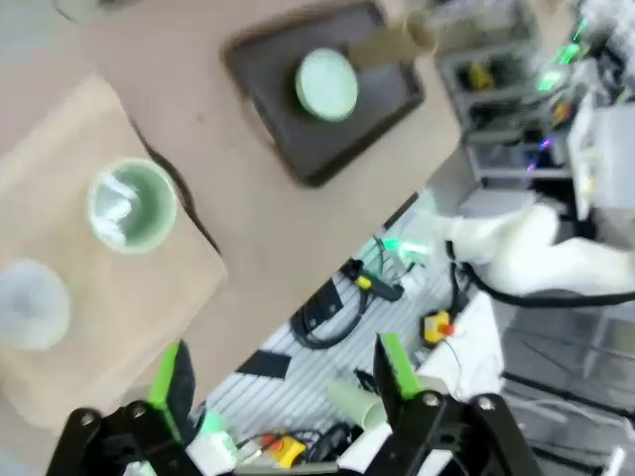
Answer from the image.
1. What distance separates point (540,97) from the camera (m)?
1.644 m
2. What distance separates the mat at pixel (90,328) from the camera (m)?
0.434 m
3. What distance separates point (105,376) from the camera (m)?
0.440 m
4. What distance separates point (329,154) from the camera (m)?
0.632 m
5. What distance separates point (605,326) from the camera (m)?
2.685 m
